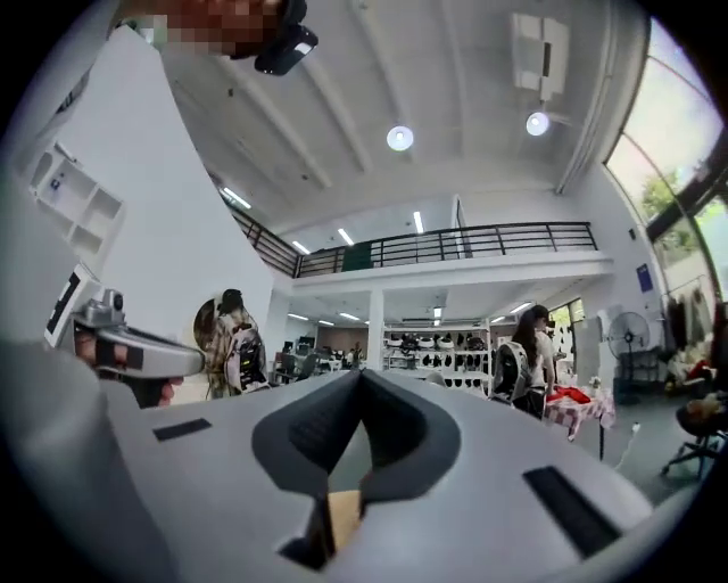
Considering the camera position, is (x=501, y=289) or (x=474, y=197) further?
(x=474, y=197)

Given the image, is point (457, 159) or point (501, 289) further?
point (457, 159)

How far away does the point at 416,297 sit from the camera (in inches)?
154.61

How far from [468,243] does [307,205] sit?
4.887m

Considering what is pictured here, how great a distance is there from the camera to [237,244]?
1.715m

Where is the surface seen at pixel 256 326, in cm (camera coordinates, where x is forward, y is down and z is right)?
(127.0, 30.9, -90.6)

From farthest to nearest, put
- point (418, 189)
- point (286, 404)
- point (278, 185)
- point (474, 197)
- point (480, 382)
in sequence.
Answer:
point (278, 185), point (418, 189), point (474, 197), point (480, 382), point (286, 404)

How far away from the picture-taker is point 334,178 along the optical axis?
461.4cm

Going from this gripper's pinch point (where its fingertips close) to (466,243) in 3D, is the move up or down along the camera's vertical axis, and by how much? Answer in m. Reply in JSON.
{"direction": "up", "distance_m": 0.986}

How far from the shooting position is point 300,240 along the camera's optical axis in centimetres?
635.2

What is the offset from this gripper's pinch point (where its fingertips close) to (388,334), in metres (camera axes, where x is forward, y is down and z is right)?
(3.302, 0.866, 0.477)

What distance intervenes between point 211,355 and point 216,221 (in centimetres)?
141.1

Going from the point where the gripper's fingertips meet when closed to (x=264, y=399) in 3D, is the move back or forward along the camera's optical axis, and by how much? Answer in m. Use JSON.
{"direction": "back", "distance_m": 0.043}

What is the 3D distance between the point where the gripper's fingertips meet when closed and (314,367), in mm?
2422

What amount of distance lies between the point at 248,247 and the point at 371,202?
138.18 inches

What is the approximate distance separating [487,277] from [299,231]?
19.240ft

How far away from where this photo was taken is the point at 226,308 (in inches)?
47.72

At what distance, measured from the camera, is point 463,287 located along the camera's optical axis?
9.722 feet

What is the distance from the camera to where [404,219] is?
16.363ft

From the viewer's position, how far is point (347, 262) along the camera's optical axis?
4.118 metres

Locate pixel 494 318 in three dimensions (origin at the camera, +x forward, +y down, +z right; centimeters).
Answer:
(467.7, 93.0, 410.9)

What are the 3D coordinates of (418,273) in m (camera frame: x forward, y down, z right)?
(3.126, -0.287, 0.987)

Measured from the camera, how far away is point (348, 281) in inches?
145.46

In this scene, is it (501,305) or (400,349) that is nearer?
(400,349)

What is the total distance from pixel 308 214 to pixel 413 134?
12.455 feet

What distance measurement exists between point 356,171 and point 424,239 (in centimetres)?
287.5

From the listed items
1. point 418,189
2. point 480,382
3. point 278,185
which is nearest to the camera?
point 480,382
